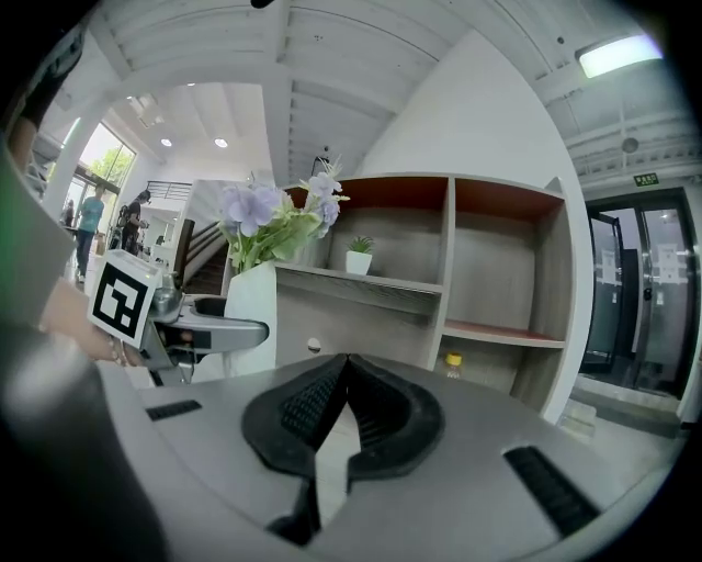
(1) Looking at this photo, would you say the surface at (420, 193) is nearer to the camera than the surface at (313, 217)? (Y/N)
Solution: N
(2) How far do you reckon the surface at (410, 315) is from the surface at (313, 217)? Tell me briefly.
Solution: Roughly 31.5 cm in a straight line.
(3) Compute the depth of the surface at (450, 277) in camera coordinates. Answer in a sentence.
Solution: It's roughly 24.3 cm from the lens.
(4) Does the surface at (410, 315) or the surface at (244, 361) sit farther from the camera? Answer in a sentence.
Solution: I'd go with the surface at (410, 315).
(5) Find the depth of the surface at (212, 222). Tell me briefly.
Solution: Approximately 286.6 cm.
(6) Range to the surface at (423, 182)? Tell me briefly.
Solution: Maybe 28.7 cm.
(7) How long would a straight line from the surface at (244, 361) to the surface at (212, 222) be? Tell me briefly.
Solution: Looks like 418.7 cm.
